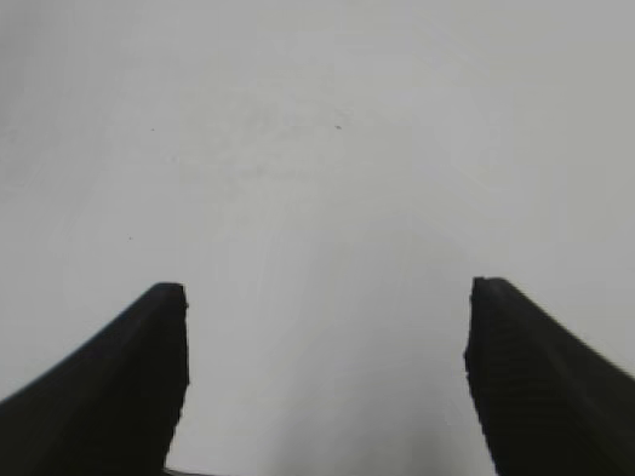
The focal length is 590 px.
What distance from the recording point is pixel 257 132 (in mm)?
454

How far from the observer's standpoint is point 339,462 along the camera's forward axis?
0.32m

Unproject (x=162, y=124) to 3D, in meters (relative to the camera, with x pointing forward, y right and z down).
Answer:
(0.458, -0.119, -0.088)

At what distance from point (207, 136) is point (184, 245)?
99mm

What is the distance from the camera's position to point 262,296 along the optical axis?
0.38 meters

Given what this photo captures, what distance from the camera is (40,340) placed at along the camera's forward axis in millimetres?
358

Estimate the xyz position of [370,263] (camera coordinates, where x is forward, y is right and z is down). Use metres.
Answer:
(0.389, 0.034, 0.017)

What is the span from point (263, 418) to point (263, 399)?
0.01 metres

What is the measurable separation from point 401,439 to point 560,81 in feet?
1.07

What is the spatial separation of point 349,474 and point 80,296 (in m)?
0.19

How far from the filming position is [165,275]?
38.3cm

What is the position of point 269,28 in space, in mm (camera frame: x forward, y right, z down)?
(524, -43, -188)

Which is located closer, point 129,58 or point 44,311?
point 44,311

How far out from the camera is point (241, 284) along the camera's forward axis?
0.38 meters

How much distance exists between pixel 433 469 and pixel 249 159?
242 mm

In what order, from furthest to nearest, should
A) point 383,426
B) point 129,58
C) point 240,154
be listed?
1. point 129,58
2. point 240,154
3. point 383,426

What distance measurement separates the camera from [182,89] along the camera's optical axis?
48.0 cm

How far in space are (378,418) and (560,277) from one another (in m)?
0.15

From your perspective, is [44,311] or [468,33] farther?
[468,33]

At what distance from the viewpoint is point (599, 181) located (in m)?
0.43

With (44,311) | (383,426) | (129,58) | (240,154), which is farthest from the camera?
(129,58)

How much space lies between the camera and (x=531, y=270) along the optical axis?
0.39 m
